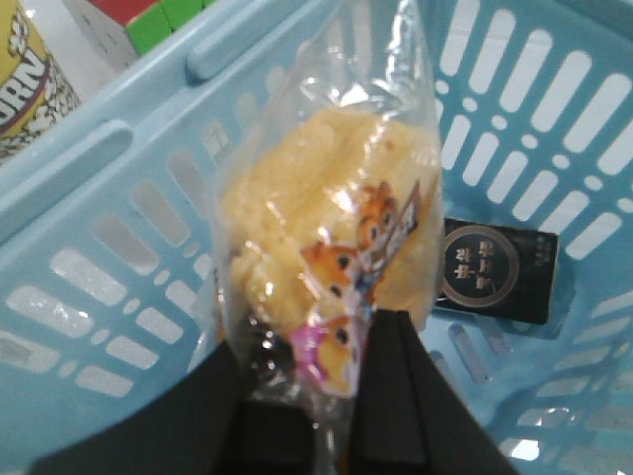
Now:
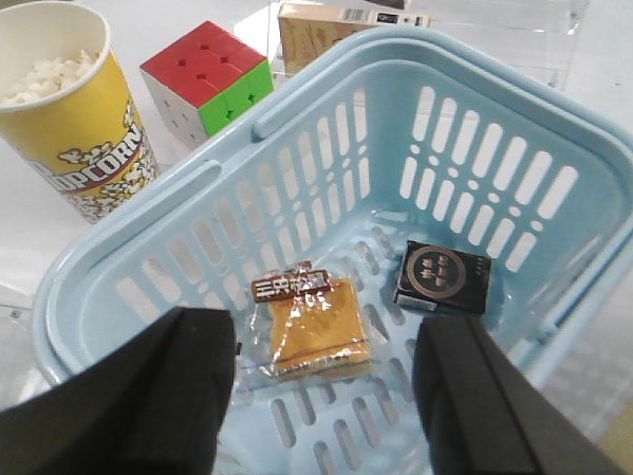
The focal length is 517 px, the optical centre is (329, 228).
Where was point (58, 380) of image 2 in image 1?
out of view
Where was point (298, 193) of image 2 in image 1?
hidden
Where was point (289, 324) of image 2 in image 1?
hidden
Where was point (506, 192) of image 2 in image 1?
[584, 155]
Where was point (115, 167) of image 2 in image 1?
[8, 115]
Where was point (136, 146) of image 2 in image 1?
[39, 83]
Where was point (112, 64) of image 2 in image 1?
out of view
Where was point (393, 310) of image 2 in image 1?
hidden
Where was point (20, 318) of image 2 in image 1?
out of view
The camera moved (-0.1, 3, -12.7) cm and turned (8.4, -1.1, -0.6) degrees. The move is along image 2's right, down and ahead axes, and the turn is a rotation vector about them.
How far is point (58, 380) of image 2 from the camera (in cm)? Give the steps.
Same point in image 1: out of view, so can't triangulate
Estimated depth ≈ 24.4 cm
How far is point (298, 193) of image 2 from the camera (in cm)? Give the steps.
Same point in image 1: hidden, so can't triangulate
Estimated depth ≈ 39.6 cm
